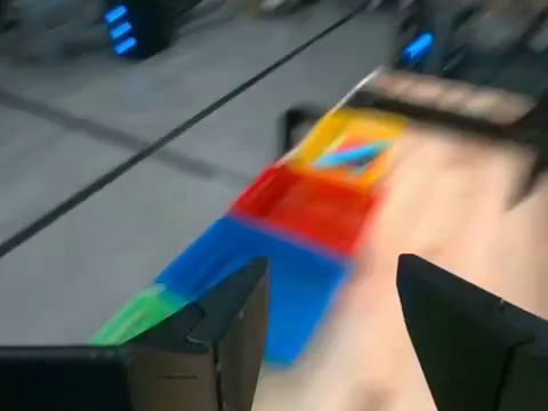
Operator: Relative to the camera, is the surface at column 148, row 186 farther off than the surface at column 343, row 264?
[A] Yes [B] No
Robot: A
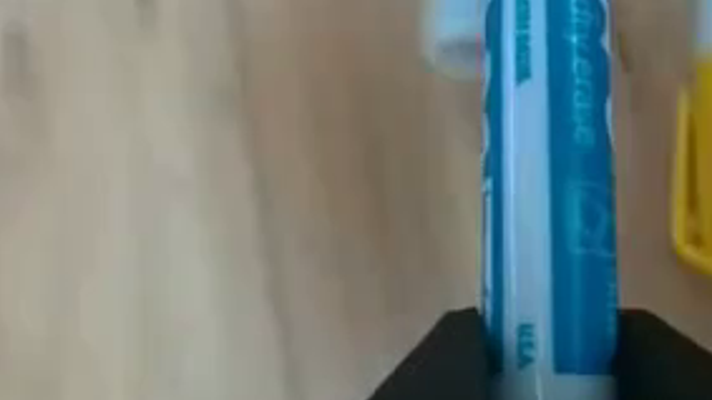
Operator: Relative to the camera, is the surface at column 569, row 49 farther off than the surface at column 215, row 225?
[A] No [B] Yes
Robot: A
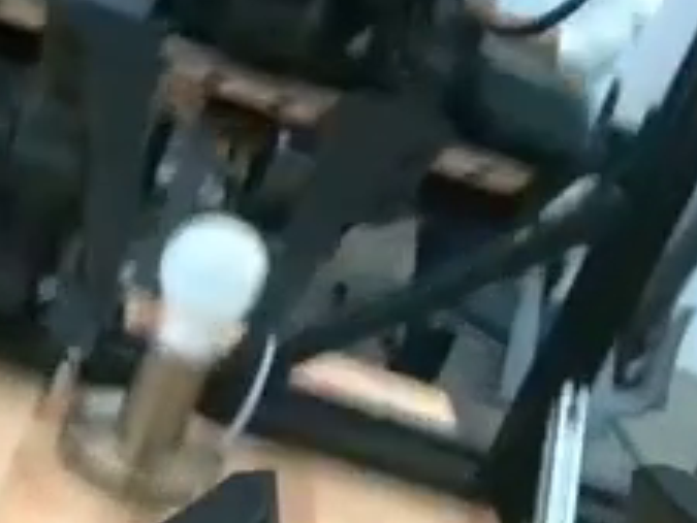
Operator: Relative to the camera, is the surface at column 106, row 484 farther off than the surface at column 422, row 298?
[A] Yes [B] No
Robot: B
